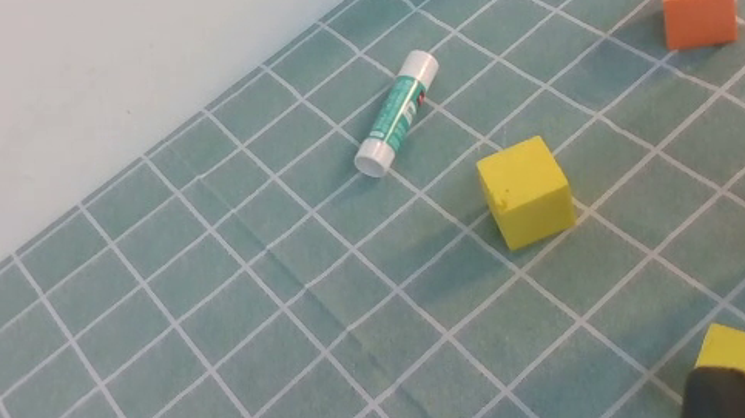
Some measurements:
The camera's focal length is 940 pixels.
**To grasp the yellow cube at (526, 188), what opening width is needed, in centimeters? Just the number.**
4

